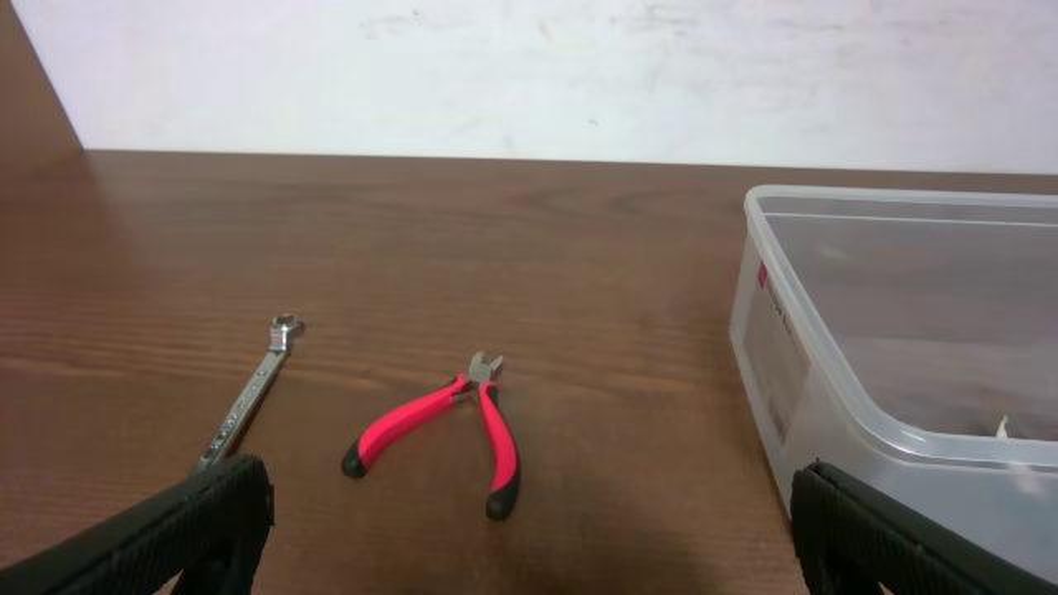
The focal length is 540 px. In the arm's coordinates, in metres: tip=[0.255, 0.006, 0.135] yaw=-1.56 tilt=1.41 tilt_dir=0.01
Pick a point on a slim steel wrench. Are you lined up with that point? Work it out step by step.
Slim steel wrench: at (248, 405)
Where the gripper would land if lowered straight down: below the image
Offset right in the image ≈ -0.155 m
Offset up in the image ≈ 0.146 m
Image right, in the arm's axes = (cos(yaw), sin(yaw)) = (cos(-1.56), sin(-1.56)) = (0.011, -1.000)
Image up, in the arm's axes = (-sin(yaw), cos(yaw)) = (1.000, 0.011)
Move = offset right × image right + offset up × image up = -0.155 × (0.011, -1.000) + 0.146 × (1.000, 0.011) = (0.144, 0.157) m
New position = tip + move = (0.255, 0.006) + (0.144, 0.157) = (0.399, 0.163) m
Distance to move = √(0.144² + 0.157²) = 0.213 m
Lined up (within 0.02 m)? 0.213 ≥ 0.02, so no
